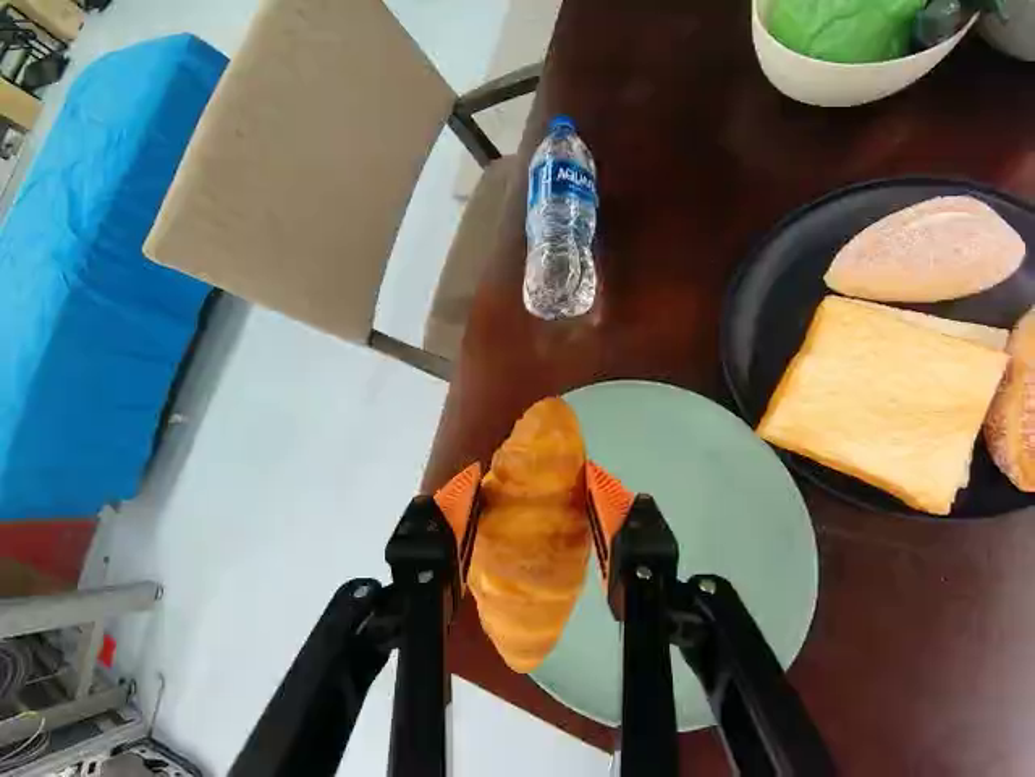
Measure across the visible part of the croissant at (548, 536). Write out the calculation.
True span ~ 4.6 cm
Edge pixels: (479, 526), (589, 543)
Span in pixels = sqrt((589 - 479)**2 + (543 - 526)**2) = 111 px
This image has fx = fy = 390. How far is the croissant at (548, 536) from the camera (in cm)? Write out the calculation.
Depth = focal length * true span / span in pixels = 390 * 4.6 / 111 = 16.2 cm
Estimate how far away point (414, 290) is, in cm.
134.8
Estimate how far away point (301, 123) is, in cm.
52.5
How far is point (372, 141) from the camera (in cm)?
60.7
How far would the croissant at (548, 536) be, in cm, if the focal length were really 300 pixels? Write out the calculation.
Depth = focal length * true span / span in pixels = 300 * 4.6 / 111 = 12.4 cm
